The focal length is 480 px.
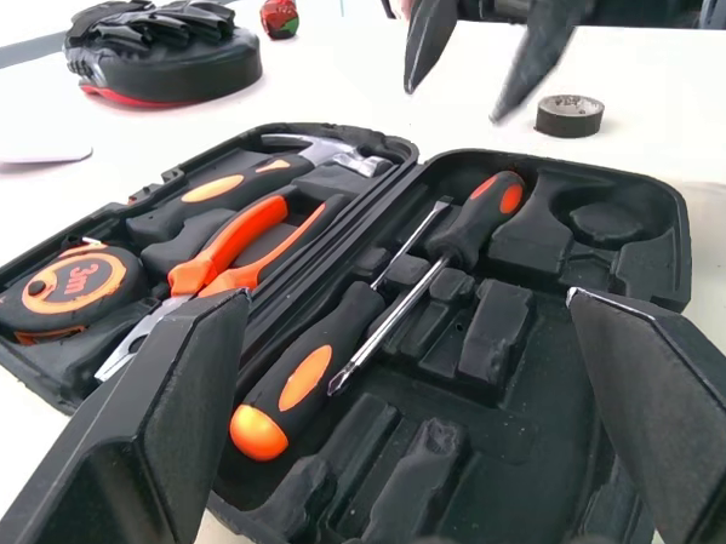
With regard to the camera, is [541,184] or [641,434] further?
[541,184]

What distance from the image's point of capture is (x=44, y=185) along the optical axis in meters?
0.386

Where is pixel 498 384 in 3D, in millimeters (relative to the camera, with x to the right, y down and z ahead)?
(49, 41, 172)

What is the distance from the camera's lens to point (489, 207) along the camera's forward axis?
0.822ft

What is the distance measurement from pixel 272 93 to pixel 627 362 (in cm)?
51.5

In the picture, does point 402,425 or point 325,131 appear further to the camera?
point 325,131

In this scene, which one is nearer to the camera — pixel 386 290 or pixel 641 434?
pixel 641 434

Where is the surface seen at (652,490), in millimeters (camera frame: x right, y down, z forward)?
(44, 33, 71)

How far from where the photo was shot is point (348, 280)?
0.220 metres

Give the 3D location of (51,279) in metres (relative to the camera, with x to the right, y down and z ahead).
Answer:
(-0.147, 0.003, 0.227)

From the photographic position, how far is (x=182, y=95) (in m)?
0.506

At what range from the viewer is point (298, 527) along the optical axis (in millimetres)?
129

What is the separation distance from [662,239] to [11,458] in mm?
288

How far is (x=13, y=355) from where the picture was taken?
187mm

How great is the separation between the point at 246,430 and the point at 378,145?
222mm

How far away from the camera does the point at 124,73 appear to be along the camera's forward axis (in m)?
0.497

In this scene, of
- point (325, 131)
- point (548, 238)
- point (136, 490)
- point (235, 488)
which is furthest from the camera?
point (325, 131)

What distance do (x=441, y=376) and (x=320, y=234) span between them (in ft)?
0.325

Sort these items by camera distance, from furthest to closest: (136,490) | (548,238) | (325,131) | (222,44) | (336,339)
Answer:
(222,44) → (325,131) → (548,238) → (336,339) → (136,490)

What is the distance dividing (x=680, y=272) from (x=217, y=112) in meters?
0.444

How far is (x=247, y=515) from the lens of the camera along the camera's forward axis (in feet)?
0.437

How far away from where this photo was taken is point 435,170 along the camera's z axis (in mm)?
293
